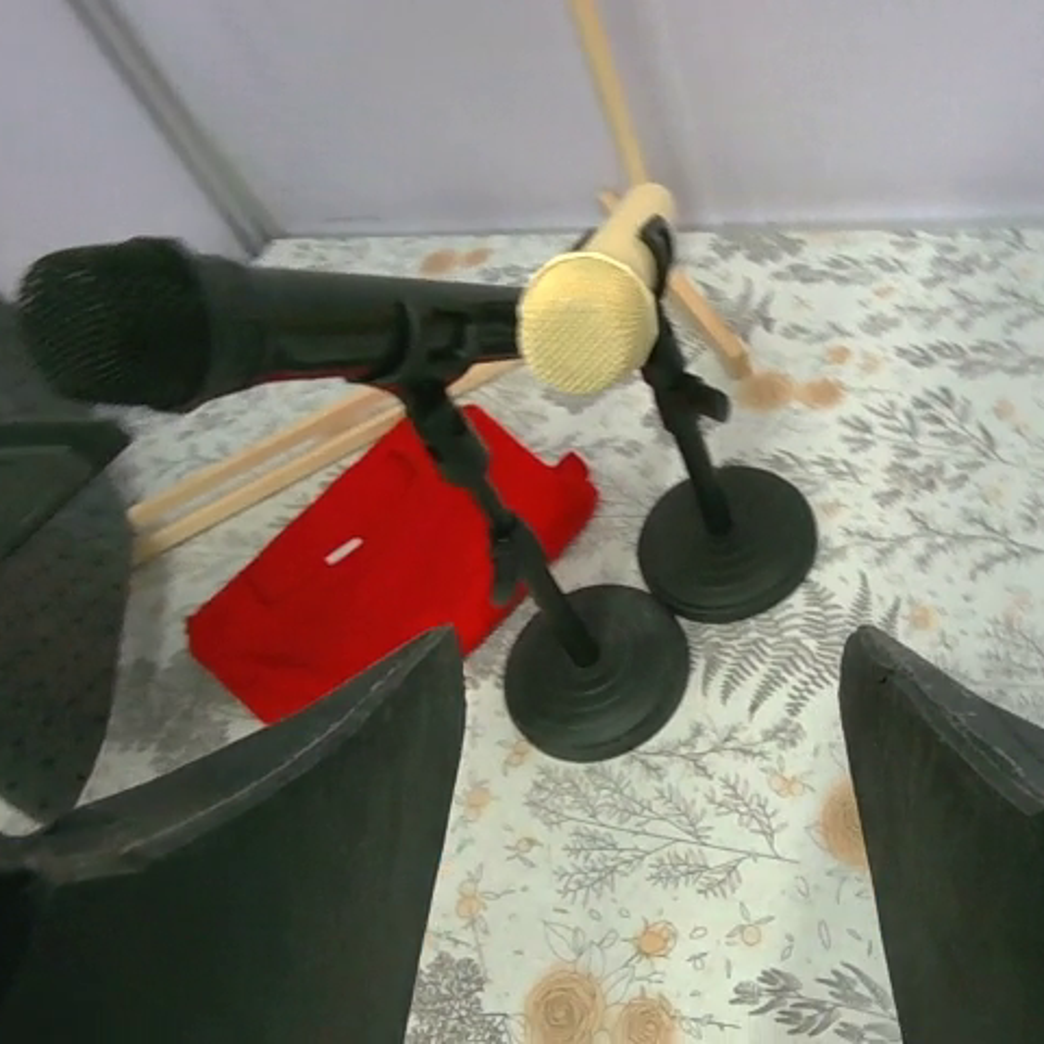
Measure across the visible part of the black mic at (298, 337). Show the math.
True size ≈ 15.5 cm
Edge pixels: (19, 310), (503, 358)
Size in pixels = √((503 − 19)² + (358 − 310)²) = 486 px
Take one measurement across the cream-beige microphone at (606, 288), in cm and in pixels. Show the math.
True size ≈ 4.2 cm
Edge pixels: (573, 250), (653, 342)
Size in pixels = √((653 − 573)² + (342 − 250)²) = 122 px
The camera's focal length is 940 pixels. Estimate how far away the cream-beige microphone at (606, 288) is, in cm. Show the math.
Distance = focal length × true size ÷ size in pixels = 940 × 4.2 ÷ 122 = 32.4 cm
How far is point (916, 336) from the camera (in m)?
0.65
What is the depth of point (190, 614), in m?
0.63
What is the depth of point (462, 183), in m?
0.87
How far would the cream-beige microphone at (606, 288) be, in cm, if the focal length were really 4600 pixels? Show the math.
Distance = focal length × true size ÷ size in pixels = 4600 × 4.2 ÷ 122 = 158.4 cm
